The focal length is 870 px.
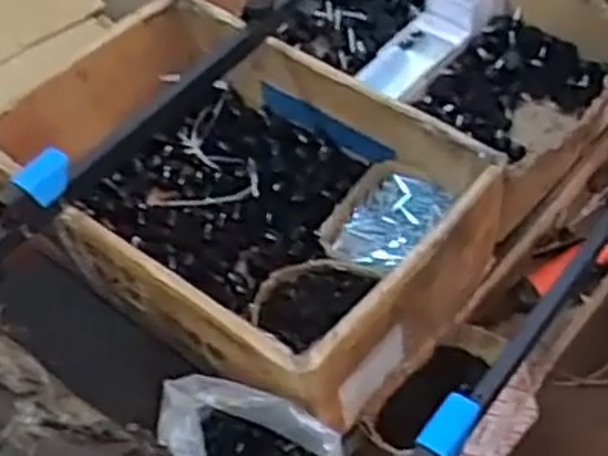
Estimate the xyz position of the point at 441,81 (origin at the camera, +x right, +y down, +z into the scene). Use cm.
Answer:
(18.4, -19.5, 116.0)

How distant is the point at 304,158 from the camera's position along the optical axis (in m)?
1.132

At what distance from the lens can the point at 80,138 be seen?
3.885 ft

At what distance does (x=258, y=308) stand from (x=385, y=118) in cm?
26.6

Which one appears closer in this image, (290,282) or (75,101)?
(290,282)

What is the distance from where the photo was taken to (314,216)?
3.531 feet

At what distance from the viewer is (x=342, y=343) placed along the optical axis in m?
0.823

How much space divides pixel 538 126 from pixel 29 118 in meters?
0.663

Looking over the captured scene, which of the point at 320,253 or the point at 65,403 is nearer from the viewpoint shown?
the point at 65,403

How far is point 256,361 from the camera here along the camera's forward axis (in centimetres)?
82.4

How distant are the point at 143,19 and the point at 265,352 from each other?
554 mm

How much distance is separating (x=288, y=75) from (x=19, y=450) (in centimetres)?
56.9

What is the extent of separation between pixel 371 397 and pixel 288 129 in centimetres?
40.5

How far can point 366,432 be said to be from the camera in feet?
2.966

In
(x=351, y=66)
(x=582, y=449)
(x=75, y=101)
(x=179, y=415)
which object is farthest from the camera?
(x=582, y=449)

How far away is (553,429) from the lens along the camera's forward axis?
158.9 centimetres

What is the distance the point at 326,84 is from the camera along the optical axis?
1063mm

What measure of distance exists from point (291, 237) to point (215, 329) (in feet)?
0.796

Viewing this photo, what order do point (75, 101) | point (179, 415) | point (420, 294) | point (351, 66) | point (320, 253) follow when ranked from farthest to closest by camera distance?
point (351, 66) → point (75, 101) → point (320, 253) → point (420, 294) → point (179, 415)

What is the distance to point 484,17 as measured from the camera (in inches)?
47.58

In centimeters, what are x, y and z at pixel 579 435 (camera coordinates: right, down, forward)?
(51.9, 39.1, 158.6)

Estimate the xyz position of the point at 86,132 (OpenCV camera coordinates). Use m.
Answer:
(-0.283, -0.124, 1.184)
